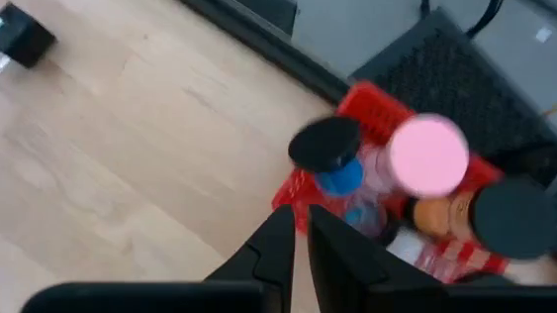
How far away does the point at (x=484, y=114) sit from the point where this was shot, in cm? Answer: 28.3 cm
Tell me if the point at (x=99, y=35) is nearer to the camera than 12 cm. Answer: No
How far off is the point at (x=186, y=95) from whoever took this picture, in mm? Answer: 280 mm
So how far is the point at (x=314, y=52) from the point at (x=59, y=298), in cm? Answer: 27.0 cm
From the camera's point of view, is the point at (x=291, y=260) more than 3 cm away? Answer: Yes
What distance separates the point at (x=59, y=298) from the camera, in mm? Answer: 34 mm
